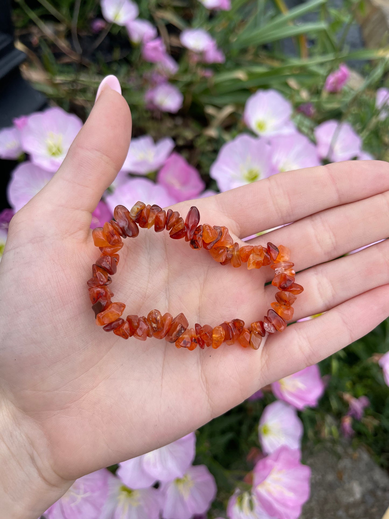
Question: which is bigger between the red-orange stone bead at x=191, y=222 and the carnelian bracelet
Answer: carnelian bracelet

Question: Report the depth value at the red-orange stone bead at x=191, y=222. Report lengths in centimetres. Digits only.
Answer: 25.2

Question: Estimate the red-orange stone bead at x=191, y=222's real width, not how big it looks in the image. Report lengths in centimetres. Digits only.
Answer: 0.5

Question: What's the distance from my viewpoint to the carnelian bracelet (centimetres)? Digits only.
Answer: 25.4

